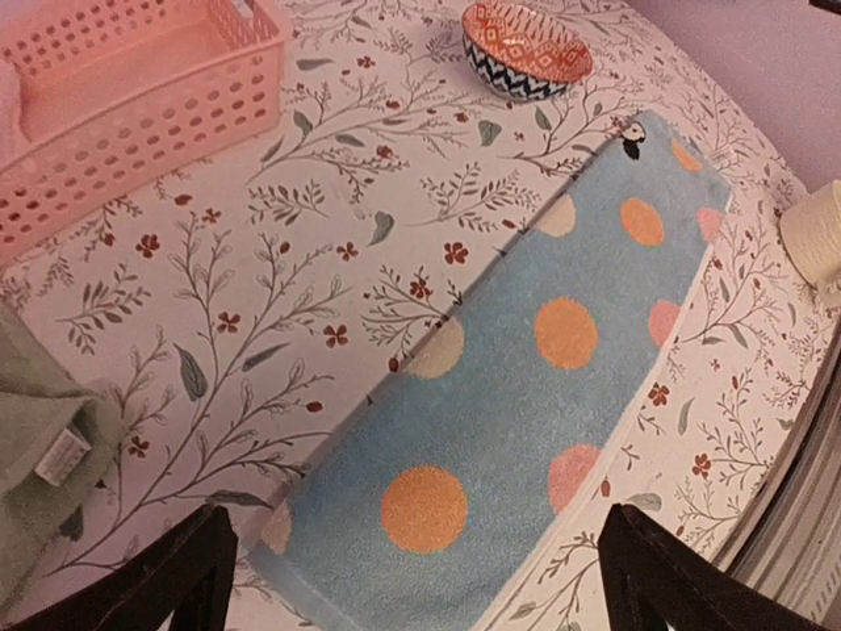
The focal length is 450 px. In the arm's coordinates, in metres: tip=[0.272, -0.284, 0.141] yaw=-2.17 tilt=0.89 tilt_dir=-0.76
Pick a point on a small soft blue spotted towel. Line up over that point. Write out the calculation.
Small soft blue spotted towel: at (475, 446)
Where the gripper would land: (369, 517)
Gap right in the image ≈ 0.055 m
Gap up in the image ≈ 0.038 m
Image right, in the arm's axes = (cos(yaw), sin(yaw)) = (cos(-2.17), sin(-2.17)) = (-0.564, -0.826)
Image up, in the arm's axes = (-sin(yaw), cos(yaw)) = (0.826, -0.564)
Move = gap right × image right + gap up × image up = 0.055 × (-0.564, -0.826) + 0.038 × (0.826, -0.564) = (0.000, -0.067) m
Goal = tip + move = (0.272, -0.284) + (0.000, -0.067) = (0.272, -0.351) m
Length of the move = √(0.000² + (-0.067)²) = 0.067 m
Lined up to begin with (within 0.02 m)? 0.067 ≥ 0.02, so no
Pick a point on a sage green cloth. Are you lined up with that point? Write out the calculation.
Sage green cloth: at (42, 400)
Where the gripper would land: (369, 517)
Gap right in the image ≈ -0.187 m
Gap up in the image ≈ 0.040 m
Image right, in the arm's axes = (cos(yaw), sin(yaw)) = (cos(-2.17), sin(-2.17)) = (-0.564, -0.826)
Image up, in the arm's axes = (-sin(yaw), cos(yaw)) = (0.826, -0.564)
Move = gap right × image right + gap up × image up = -0.187 × (-0.564, -0.826) + 0.040 × (0.826, -0.564) = (0.139, 0.132) m
Goal = tip + move = (0.272, -0.284) + (0.139, 0.132) = (0.411, -0.152) m
Length of the move = √(0.139² + 0.132²) = 0.192 m
Lined up (within 0.02 m)? 0.192 ≥ 0.02, so no
